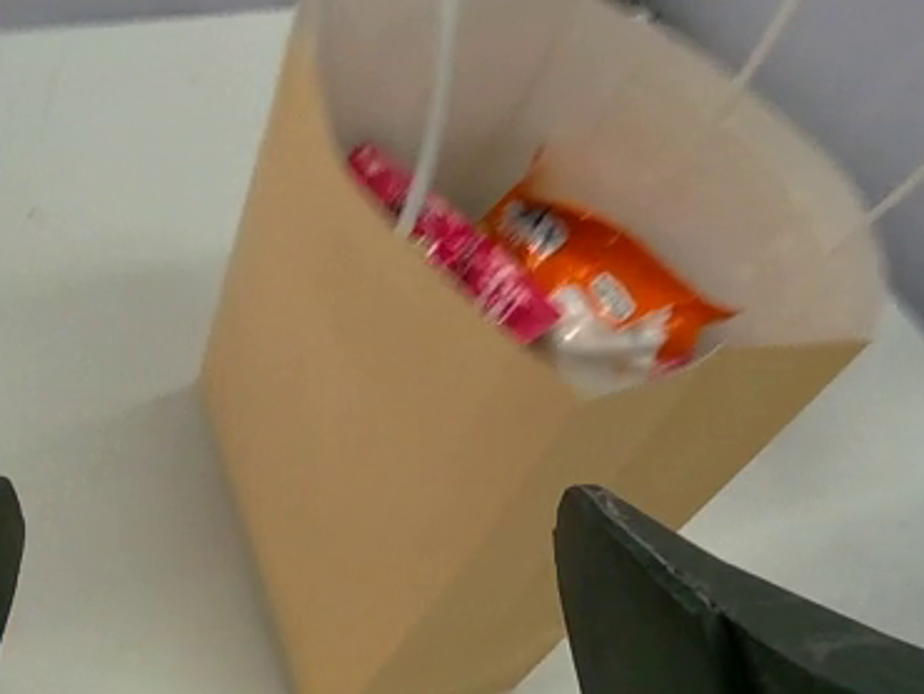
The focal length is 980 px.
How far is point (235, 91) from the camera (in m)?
0.689
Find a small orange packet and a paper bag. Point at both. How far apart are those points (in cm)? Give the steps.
Small orange packet: at (623, 303), depth ≈ 38.9 cm
Paper bag: at (400, 445), depth ≈ 31.5 cm
Difference in the image plane ≈ 10.8 cm
Depth difference = 38.9 − 31.5 = 7.4 cm
Straight-line distance = √(difference in the image plane² + depth difference²) = √(10.8² + 7.4²) = 13.1 cm
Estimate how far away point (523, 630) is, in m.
0.402
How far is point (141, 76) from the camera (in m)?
0.674
